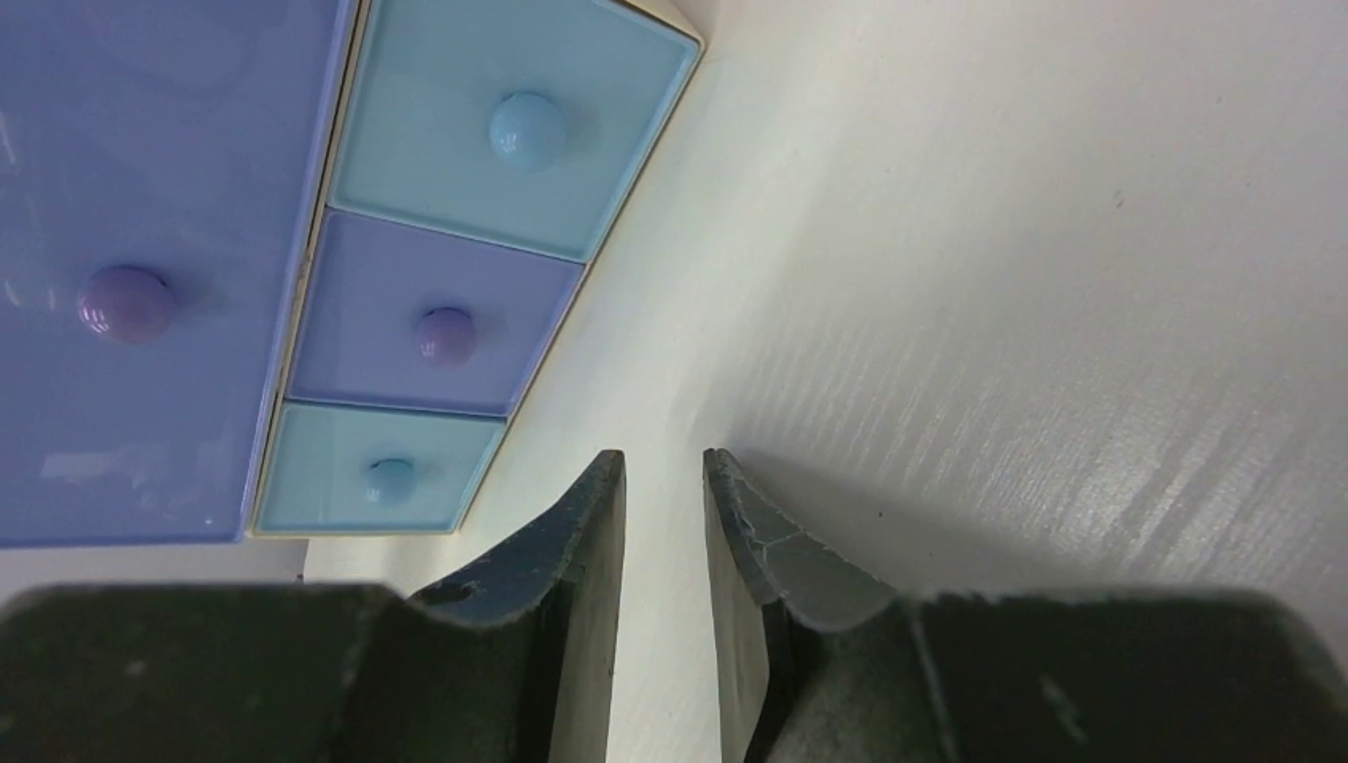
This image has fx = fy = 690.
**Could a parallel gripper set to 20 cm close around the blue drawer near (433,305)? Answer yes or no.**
Yes

